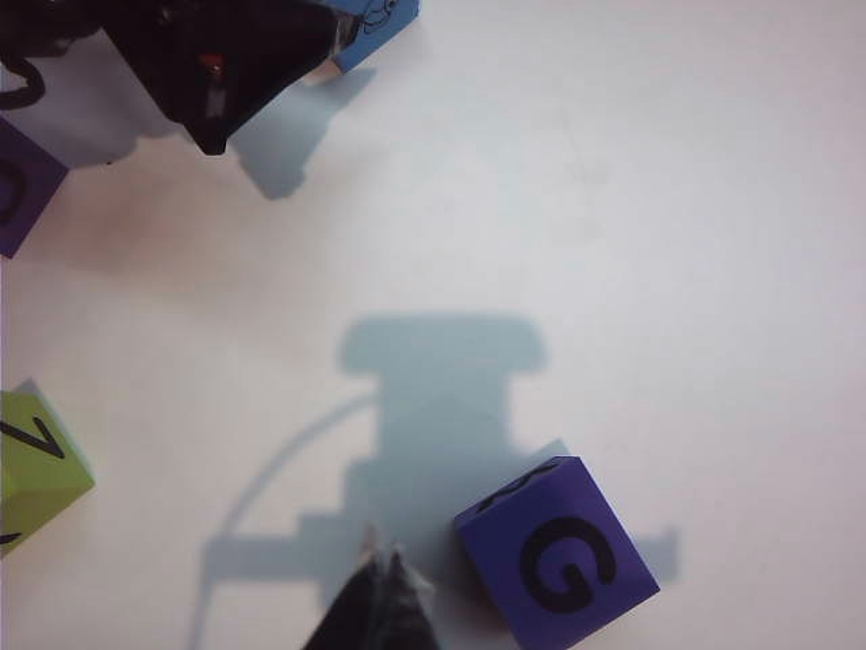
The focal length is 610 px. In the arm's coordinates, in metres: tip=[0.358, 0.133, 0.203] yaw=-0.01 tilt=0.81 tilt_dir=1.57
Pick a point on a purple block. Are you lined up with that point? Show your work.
Purple block: pixel (558, 553)
Going straight down, the gripper lands at: (428, 516)
Offset right in the image ≈ 0.047 m
Offset up in the image ≈ -0.009 m
Image right, in the arm's axes = (cos(yaw), sin(yaw)) = (cos(-0.01), sin(-0.01)) = (1.000, -0.010)
Image up, in the arm's axes = (-sin(yaw), cos(yaw)) = (0.010, 1.000)
Move = offset right × image right + offset up × image up = 0.047 × (1.000, -0.010) + (-0.009) × (0.010, 1.000) = (0.047, -0.009) m
New position = tip + move = (0.358, 0.133) + (0.047, -0.009) = (0.405, 0.124) m
Distance to move = √(0.047² + (-0.009)²) = 0.048 m
Lined up (within 0.02 m)? 0.048 ≥ 0.02, so no
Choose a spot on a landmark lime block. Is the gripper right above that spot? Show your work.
Landmark lime block: pixel (33, 469)
Going straight down, the gripper lands at: (428, 516)
Offset right in the image ≈ -0.149 m
Offset up in the image ≈ 0.016 m
Image right, in the arm's axes = (cos(yaw), sin(yaw)) = (cos(-0.01), sin(-0.01)) = (1.000, -0.010)
Image up, in the arm's axes = (-sin(yaw), cos(yaw)) = (0.010, 1.000)
Move = offset right × image right + offset up × image up = -0.149 × (1.000, -0.010) + 0.016 × (0.010, 1.000) = (-0.149, 0.017) m
New position = tip + move = (0.358, 0.133) + (-0.149, 0.017) = (0.209, 0.150) m
Distance to move = √((-0.149)² + 0.017²) = 0.150 m
Lined up (within 0.02 m)? 0.150 ≥ 0.02, so no
